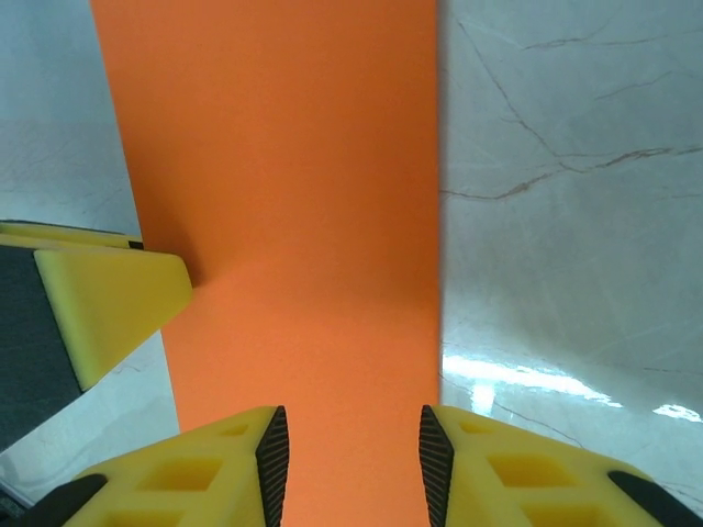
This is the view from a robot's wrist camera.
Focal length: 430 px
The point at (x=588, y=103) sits 3.6 inches from the camera.
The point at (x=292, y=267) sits 5.3 inches from the camera.
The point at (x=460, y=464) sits 2.5 inches from the camera.
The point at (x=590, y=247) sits 3.9 inches from the camera.
